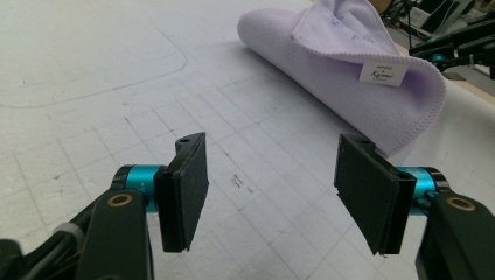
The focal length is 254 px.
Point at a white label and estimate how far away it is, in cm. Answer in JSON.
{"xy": [384, 73], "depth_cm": 18.2}
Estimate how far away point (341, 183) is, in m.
0.099
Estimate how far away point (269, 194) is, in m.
0.154
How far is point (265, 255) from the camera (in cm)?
12.8
